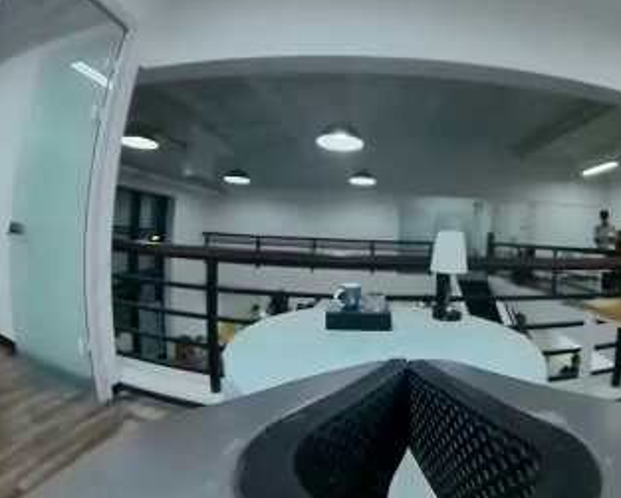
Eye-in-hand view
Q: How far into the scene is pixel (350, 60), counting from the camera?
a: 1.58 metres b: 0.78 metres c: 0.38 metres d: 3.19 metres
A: a
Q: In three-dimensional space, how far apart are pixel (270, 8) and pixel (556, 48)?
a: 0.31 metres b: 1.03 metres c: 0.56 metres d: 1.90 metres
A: d
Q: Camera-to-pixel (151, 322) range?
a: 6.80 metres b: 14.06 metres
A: a
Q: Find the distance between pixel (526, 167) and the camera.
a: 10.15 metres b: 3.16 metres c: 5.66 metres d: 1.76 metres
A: c
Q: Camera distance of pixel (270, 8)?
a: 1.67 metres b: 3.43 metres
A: a
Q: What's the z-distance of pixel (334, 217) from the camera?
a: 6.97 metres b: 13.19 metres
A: a
